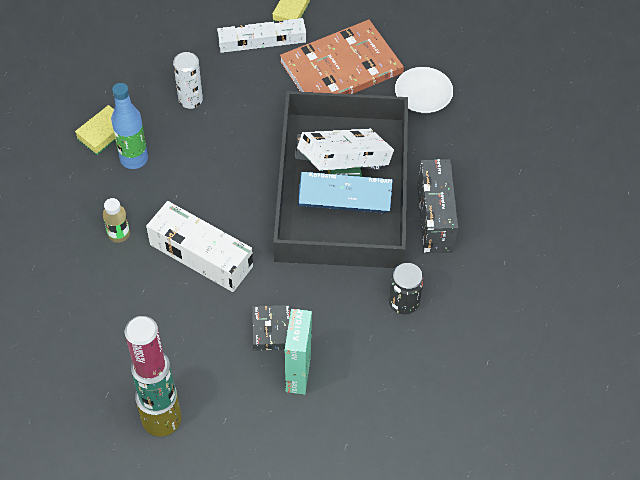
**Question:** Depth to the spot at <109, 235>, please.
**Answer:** Roughly 2.42 meters.

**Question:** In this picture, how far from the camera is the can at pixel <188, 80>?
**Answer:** Roughly 2.53 meters.

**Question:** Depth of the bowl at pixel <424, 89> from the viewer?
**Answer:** Roughly 2.65 meters.

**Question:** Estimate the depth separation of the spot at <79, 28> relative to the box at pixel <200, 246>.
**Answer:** Roughly 0.39 meters.

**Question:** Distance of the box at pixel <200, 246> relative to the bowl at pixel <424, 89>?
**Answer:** Roughly 0.65 meters.

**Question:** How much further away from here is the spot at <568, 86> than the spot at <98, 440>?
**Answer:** Roughly 0.46 meters.

